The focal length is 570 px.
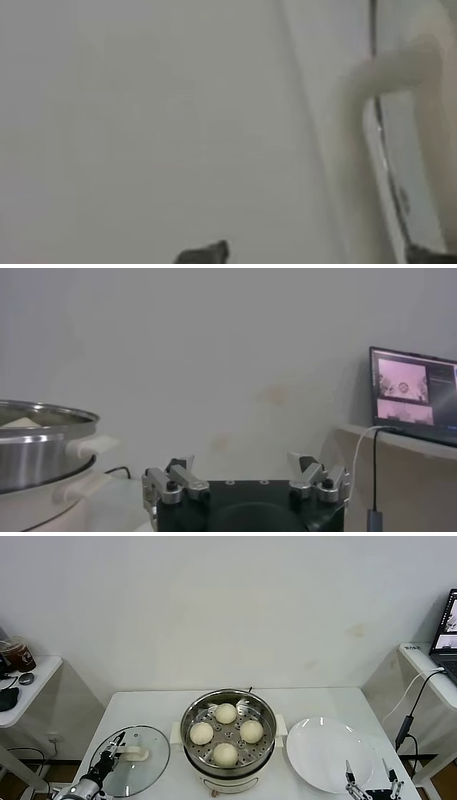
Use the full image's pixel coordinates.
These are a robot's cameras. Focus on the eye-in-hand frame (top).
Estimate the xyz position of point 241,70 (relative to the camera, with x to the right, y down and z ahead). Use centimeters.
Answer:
(1.5, -5.9, 54.7)

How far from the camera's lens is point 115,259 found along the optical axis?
0.54 metres

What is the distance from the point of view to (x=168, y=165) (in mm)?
547

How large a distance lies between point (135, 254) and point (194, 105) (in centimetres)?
14.9

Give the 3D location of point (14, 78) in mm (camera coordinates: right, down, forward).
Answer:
(-198, -51, 554)

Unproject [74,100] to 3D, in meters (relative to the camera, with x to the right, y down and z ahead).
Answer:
(-0.143, -0.030, 0.554)

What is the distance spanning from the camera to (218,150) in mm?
545

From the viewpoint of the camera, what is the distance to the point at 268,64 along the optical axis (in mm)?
543

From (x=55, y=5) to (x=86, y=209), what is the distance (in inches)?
7.76

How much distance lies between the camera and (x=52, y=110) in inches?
21.73

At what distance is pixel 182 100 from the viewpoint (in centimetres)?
55.2

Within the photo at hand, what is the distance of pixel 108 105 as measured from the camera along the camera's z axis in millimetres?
553

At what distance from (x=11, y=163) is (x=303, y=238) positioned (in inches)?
11.00

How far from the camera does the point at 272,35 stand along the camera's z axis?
1.781ft

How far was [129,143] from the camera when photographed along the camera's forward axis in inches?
21.64

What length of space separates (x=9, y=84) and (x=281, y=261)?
0.997 ft
